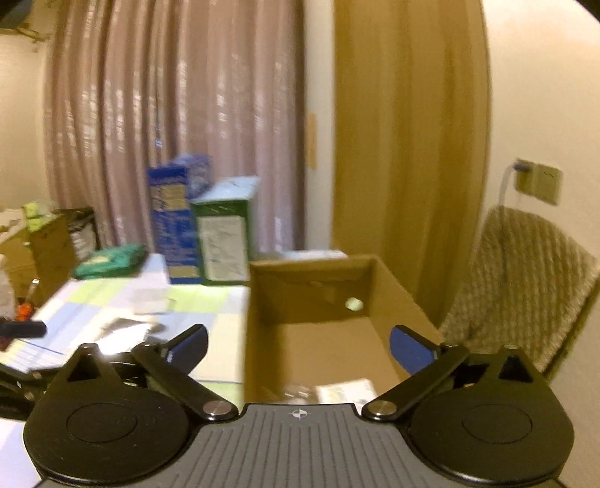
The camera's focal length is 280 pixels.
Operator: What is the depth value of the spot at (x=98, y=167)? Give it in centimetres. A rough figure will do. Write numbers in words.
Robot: One hundred thirty-three centimetres
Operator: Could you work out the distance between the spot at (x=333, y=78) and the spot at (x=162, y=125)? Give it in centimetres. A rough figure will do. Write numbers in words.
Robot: One hundred twelve centimetres
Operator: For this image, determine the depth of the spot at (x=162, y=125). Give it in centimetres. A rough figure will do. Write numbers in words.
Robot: One hundred twenty-nine centimetres
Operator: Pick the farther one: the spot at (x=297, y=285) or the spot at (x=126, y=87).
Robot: The spot at (x=126, y=87)
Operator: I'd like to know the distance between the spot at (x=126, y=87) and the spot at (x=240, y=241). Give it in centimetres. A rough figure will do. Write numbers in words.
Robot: One hundred forty-five centimetres
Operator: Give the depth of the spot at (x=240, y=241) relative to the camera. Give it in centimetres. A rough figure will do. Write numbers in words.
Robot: Fifty-eight centimetres
